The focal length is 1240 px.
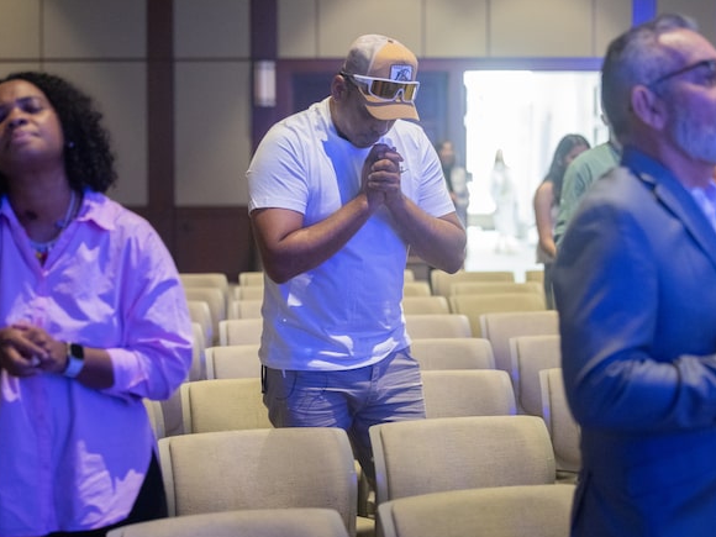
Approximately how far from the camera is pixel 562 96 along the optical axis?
1212 cm

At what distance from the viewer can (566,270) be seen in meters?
1.97

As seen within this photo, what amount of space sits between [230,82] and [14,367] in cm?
1019

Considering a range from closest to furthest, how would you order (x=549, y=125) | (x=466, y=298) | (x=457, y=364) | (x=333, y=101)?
(x=333, y=101) → (x=457, y=364) → (x=466, y=298) → (x=549, y=125)

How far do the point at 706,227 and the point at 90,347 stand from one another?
1210mm

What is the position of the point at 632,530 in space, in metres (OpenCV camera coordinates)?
(0.43, 0.41, 1.95)

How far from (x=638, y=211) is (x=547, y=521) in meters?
0.98

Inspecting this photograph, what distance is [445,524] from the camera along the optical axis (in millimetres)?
2614

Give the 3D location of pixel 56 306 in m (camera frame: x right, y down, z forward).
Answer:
(-0.60, 0.08, 2.49)

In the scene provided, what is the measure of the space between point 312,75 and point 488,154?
1892 millimetres

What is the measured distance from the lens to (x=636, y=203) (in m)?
1.92

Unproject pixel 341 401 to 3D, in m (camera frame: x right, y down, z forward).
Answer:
(-0.05, 0.36, 3.40)

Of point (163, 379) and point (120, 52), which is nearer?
point (163, 379)

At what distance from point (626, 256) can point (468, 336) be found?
12.6 ft

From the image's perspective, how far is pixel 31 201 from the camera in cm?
253

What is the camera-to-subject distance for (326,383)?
11.0 ft

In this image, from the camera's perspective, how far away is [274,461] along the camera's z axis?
3314 mm

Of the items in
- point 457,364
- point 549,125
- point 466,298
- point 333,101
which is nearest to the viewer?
point 333,101

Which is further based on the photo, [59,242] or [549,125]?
[549,125]

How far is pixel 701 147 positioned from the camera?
195cm

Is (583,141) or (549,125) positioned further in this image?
(549,125)

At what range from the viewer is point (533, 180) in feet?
40.0

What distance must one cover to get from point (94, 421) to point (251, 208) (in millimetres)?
1056
